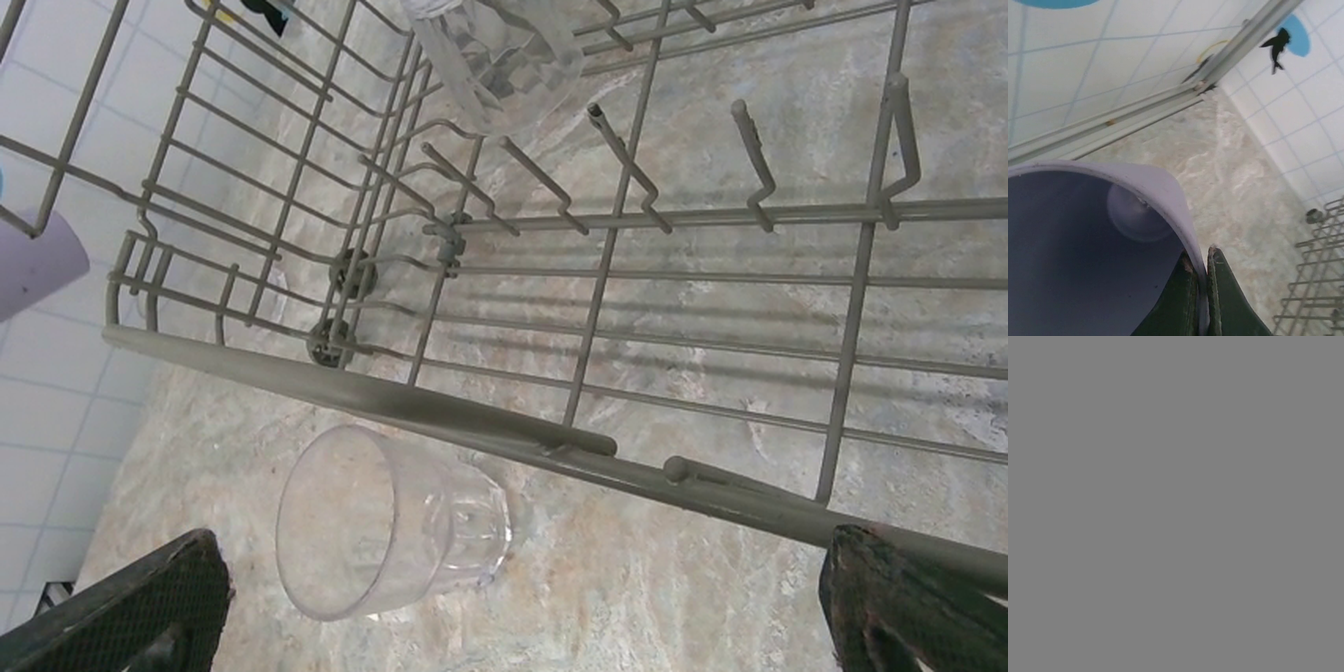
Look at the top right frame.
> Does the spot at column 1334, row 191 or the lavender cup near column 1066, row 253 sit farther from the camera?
spot at column 1334, row 191
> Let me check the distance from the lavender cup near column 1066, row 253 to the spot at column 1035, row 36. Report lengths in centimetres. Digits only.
15.8
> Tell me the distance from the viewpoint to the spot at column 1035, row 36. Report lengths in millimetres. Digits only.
206
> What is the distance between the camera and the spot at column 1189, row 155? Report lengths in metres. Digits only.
0.440
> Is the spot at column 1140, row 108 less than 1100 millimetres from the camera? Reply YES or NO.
YES.
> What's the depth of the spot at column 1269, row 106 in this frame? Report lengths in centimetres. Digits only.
53.7
